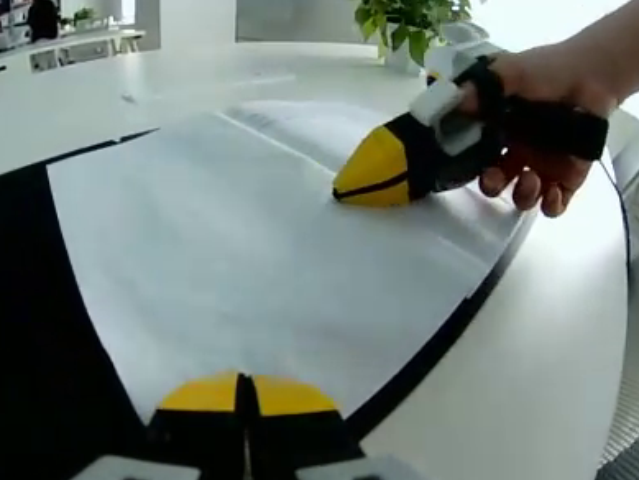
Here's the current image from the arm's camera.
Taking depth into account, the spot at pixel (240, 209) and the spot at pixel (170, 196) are 50 mm apart.
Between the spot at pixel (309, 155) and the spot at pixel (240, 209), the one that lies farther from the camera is the spot at pixel (309, 155).
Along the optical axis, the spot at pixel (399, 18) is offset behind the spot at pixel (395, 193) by 506 mm.
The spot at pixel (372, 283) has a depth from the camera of 170 mm.
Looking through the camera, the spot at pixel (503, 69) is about 183 mm away.
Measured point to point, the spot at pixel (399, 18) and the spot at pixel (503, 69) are 695 mm apart.
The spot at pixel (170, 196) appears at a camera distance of 211 mm.
